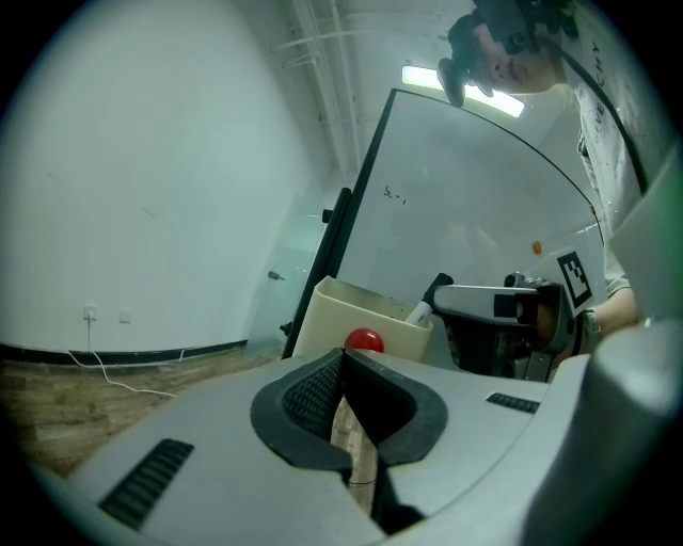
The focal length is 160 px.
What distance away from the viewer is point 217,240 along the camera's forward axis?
3.974ft

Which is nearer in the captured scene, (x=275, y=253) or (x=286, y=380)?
(x=286, y=380)

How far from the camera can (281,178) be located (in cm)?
168.6

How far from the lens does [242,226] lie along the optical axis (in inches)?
56.11

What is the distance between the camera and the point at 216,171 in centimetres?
97.5

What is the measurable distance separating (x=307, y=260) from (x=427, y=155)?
2334 millimetres

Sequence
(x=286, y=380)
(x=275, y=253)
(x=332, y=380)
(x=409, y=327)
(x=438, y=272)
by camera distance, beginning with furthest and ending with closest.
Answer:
(x=275, y=253) > (x=438, y=272) > (x=409, y=327) > (x=332, y=380) > (x=286, y=380)

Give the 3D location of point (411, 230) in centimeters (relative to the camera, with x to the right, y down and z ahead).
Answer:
(12.1, -7.1, 26.0)

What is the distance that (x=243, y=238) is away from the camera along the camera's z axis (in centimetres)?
148.2

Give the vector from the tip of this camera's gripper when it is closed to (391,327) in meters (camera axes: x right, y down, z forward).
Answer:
(0.034, -0.006, 0.018)

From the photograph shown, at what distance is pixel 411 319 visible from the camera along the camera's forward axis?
144mm

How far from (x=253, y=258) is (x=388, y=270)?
1779 mm

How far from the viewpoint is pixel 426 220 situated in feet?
0.863

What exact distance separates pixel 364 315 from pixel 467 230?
276 mm

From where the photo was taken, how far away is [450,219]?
0.261 meters

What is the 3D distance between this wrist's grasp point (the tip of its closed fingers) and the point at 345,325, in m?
0.023

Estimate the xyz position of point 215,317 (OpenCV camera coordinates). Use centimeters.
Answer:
(-129.6, 46.8, 137.7)

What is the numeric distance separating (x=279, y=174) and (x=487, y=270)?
6.720 ft

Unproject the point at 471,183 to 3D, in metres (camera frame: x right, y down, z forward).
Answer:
(0.290, -0.197, 0.276)

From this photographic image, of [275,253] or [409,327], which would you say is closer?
[409,327]

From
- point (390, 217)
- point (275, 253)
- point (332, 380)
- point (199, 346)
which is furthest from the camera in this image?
point (275, 253)

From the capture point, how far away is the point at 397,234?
0.856 ft

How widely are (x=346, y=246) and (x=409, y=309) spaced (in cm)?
13.9

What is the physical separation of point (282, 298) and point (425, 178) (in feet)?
7.375

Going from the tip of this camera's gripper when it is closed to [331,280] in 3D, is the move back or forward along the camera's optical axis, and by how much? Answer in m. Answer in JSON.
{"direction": "forward", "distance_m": 0.085}

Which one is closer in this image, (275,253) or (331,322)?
(331,322)

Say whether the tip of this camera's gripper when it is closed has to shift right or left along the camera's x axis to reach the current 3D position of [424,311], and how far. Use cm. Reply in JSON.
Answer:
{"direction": "right", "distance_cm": 7.1}
